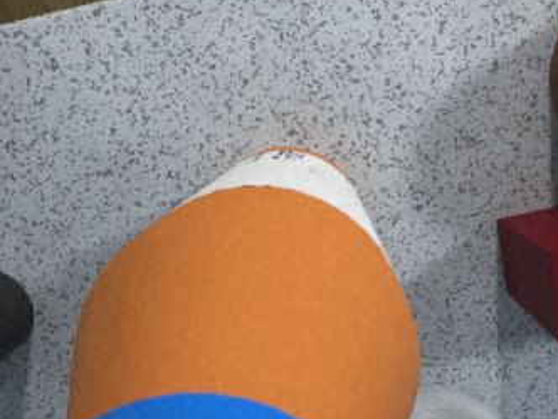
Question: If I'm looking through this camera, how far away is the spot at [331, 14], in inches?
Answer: 6.2 inches, roughly.

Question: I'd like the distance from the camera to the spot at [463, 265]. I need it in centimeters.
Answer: 16.9 centimeters.

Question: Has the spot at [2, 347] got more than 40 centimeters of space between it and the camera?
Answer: No.

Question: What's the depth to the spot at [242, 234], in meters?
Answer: Maybe 0.062 meters.

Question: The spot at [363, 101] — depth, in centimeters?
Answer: It's roughly 16.1 centimeters from the lens.

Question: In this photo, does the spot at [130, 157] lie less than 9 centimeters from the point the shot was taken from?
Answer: No.

